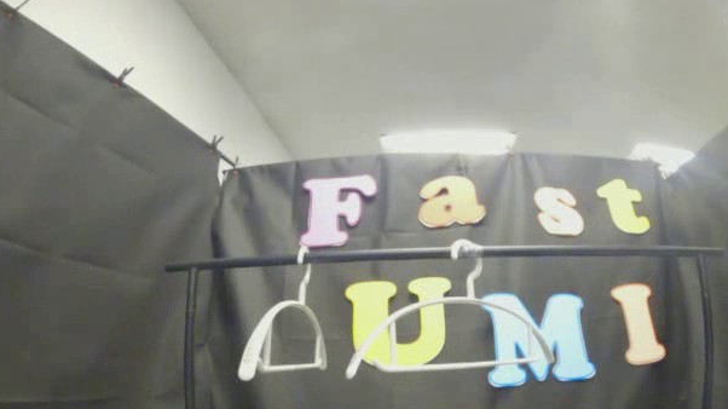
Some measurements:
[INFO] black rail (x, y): 451,254
